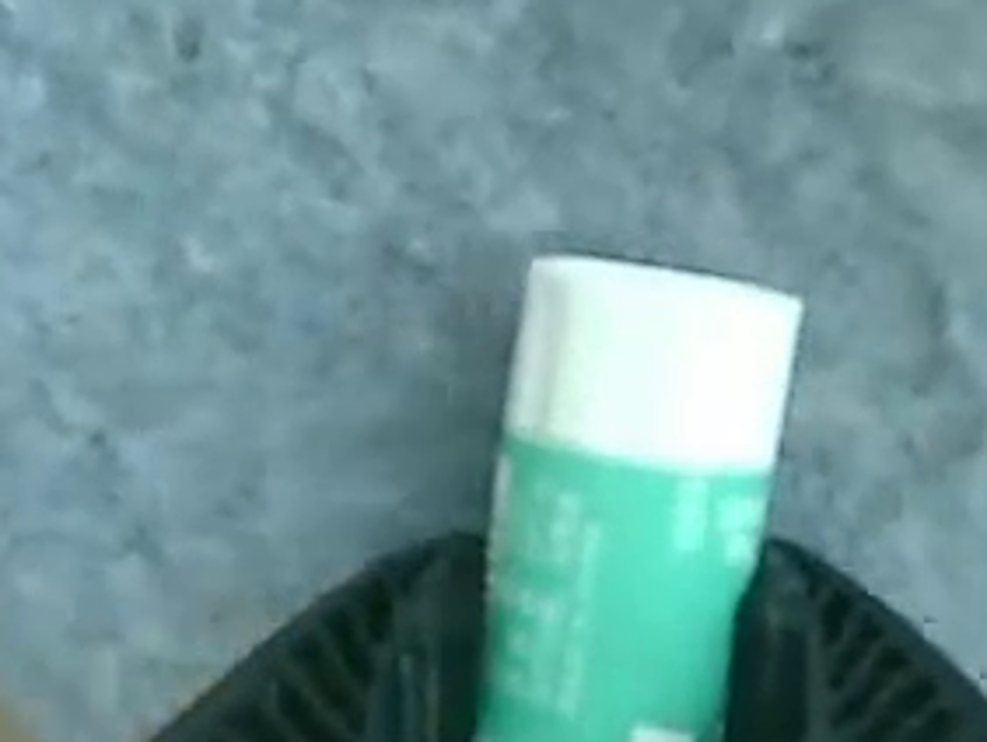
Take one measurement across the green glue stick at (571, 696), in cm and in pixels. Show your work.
True size ≈ 1.8 cm
Opposite edges: (485, 682), (723, 721)
Size in the image = sqrt((723 - 485)^2 + (721 - 682)^2) = 241 px
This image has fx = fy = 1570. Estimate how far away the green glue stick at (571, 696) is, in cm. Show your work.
Depth = focal length * true size / size in the image = 1570 * 1.8 / 241 = 11.7 cm
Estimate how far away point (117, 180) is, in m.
0.162
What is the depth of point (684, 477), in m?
0.115
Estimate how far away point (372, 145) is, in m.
0.156
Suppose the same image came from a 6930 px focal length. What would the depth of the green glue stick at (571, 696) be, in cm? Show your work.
Depth = focal length * true size / size in the image = 6930 * 1.8 / 241 = 51.8 cm
